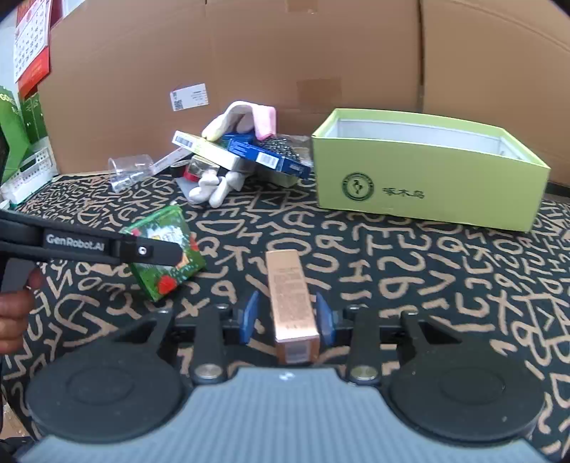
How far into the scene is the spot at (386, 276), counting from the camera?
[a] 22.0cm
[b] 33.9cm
a
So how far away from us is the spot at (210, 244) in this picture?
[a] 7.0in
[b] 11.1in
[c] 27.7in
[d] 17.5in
b
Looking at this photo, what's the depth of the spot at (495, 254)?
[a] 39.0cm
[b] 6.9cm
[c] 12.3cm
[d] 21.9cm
d
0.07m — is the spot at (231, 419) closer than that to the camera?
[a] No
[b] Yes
b
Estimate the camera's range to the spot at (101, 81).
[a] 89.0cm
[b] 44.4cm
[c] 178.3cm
b
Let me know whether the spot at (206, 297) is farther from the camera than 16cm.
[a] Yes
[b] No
a
